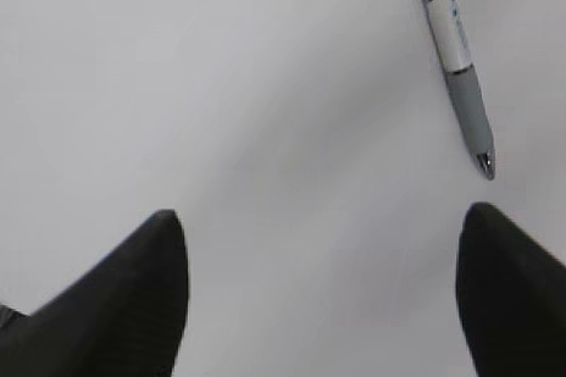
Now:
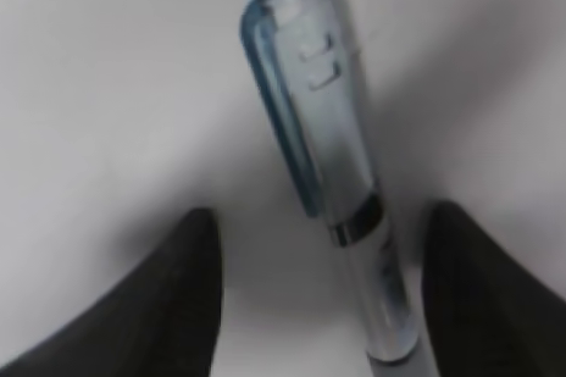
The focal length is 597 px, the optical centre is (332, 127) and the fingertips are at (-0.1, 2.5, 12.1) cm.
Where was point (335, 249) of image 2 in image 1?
[426, 7]
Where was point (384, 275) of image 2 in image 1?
[454, 14]
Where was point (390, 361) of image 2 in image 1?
[458, 71]
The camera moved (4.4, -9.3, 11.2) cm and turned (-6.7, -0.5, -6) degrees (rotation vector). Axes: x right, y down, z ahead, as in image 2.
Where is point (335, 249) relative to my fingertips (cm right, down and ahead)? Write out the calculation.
Same point in image 1: (426, 7)
Lens distortion: small
With the camera's turn undone = (426, 7) rotated by (6.7, 0.5, 6) degrees = (450, -57)
Shift in y = -57 - 249 = -306 px
Pixels from centre = -57 - 127 = -184 px
Depth = (focal length · move down - pixels from centre · move ahead) / shift = (597 · (-9.3) - (-184) · 11.2) / (-306) = (-5552.1 - (-2060.8)) / (-306) = -3491.3 / (-306) = 11.4 cm
Right of the camera = (x - centre x) · depth / focal length = (335 - 332) · 11.4 / 597 = 0.1 cm
Down from the camera = (y - centre y) · depth / focal length = (249 - 127) · 11.4 / 597 = 2.3 cm
From the fingertips = (right, down, depth) - fingertips = (0.1, 2.3, 11.4) - (-0.1, 2.5, 12.1) = (0.2, -0.2, -0.7) cm
Between the fingers? yes
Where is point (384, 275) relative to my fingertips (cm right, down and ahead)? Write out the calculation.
Same point in image 1: (454, 14)
Lens distortion: small
With the camera's turn undone = (454, 14) rotated by (6.7, 0.5, 6) degrees = (478, -46)
Shift in y = -46 - 275 = -321 px
Pixels from centre = -46 - 127 = -173 px
Depth = (focal length · move down - pixels from centre · move ahead) / shift = (597 · (-9.3) - (-173) · 11.2) / (-321) = (-5552.1 - (-1937.6)) / (-321) = -3614.5 / (-321) = 11.3 cm
Right of the camera = (x - centre x) · depth / focal length = (384 - 332) · 11.3 / 597 = 1.0 cm
Down from the camera = (y - centre y) · depth / focal length = (275 - 127) · 11.3 / 597 = 2.8 cm
From the fingertips = (right, down, depth) - fingertips = (1.0, 2.8, 11.3) - (-0.1, 2.5, 12.1) = (1.1, 0.3, -0.8) cm
Between the fingers? yes
